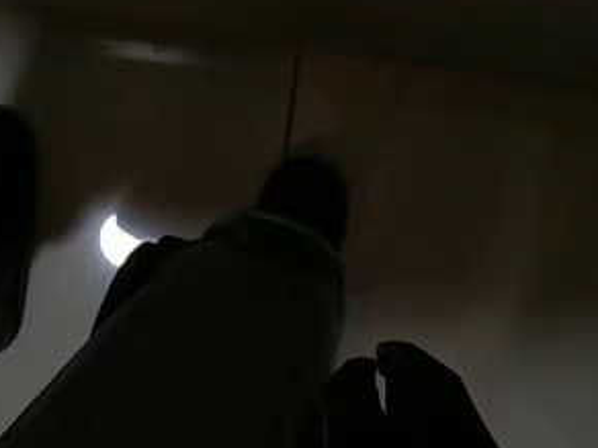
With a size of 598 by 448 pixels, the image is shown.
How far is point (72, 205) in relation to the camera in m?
0.62

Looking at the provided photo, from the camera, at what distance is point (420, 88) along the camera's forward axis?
58.9 centimetres

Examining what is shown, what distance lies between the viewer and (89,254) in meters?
0.62

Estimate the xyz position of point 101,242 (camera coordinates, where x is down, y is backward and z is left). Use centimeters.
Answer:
(1.4, -62.2, 14.9)

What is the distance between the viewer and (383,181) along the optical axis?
0.60 metres

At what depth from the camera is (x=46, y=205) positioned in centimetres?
62.1

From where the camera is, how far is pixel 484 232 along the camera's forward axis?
23.66 inches

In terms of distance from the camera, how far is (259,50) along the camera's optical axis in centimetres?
59.2

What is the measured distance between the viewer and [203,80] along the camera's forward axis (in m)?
0.60

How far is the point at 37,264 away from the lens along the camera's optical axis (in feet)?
2.06

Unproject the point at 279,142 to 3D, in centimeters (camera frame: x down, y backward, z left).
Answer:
(-5.9, -60.2, 1.5)
